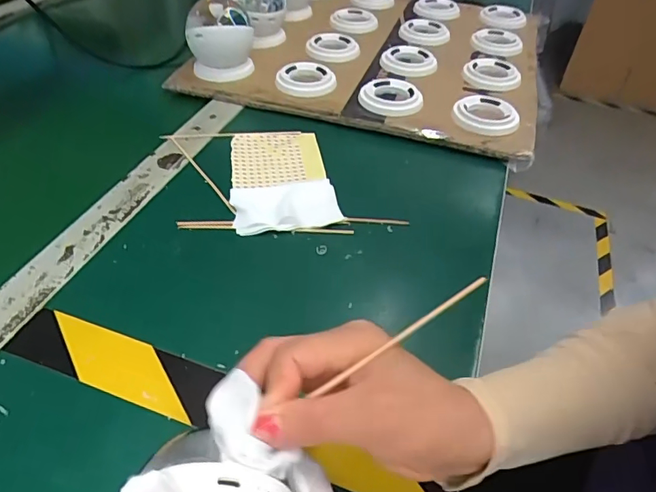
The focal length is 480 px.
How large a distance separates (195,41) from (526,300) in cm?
128.1

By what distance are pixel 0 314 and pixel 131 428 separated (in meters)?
0.140

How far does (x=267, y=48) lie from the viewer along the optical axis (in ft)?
2.276

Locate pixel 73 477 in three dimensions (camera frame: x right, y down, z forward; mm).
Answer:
(-140, 127, 262)

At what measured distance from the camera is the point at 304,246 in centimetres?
40.2

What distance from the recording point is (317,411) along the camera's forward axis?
0.205 meters

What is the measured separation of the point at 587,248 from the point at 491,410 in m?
1.665

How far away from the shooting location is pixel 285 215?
408 millimetres

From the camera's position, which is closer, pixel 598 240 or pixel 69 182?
pixel 69 182

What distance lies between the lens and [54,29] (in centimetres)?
65.0

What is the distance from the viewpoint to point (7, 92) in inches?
28.88

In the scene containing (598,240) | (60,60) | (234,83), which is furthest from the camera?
(598,240)

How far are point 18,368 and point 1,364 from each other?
0.012m

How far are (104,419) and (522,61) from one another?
2.197 feet

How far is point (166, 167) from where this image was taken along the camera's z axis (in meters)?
0.474

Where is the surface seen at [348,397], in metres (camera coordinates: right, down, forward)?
(0.009, 0.065, 0.206)

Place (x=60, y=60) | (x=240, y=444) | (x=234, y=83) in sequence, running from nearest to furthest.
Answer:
(x=240, y=444), (x=234, y=83), (x=60, y=60)

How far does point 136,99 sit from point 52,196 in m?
0.290

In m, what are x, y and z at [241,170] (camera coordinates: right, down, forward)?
(-0.085, -0.074, 0.473)

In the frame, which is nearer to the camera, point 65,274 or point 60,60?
point 65,274

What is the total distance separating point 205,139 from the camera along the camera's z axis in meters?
0.513

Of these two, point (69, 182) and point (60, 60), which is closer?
point (60, 60)

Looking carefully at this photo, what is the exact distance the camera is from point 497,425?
23.1 cm
